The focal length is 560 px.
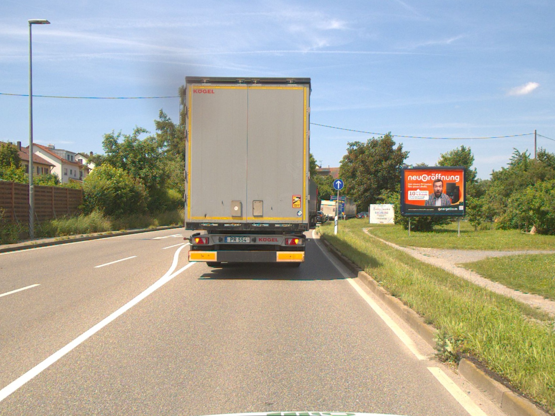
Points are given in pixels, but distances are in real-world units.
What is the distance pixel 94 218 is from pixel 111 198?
2.96 m

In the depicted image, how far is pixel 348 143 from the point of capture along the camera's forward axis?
65264 millimetres

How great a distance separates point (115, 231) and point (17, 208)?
23.3ft

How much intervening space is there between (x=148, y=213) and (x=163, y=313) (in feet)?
101

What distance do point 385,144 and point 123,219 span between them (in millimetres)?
32185

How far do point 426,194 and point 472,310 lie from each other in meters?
27.4

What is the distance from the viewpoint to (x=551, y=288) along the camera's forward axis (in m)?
12.9

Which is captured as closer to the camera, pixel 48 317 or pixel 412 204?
pixel 48 317

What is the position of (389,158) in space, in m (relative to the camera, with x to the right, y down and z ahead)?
(11.19, -4.67, 55.99)

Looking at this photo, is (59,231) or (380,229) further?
(380,229)

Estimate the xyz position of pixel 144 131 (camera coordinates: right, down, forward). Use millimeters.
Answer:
(-9253, -5075, 38985)

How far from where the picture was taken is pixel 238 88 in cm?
1139

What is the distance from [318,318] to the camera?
7.66 meters

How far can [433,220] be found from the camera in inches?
1573

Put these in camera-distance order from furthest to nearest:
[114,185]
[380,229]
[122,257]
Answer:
[380,229]
[114,185]
[122,257]

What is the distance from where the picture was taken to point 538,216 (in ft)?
113

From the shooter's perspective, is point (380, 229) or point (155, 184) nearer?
point (155, 184)

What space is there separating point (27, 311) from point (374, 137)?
53.0 m

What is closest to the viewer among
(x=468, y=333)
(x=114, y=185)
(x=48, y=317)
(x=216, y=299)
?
(x=468, y=333)

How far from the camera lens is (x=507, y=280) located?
1461 cm

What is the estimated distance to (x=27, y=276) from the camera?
1177 centimetres

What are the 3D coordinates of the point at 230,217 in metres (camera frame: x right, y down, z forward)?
(-0.94, 0.18, 11.32)

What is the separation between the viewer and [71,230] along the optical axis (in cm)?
2422
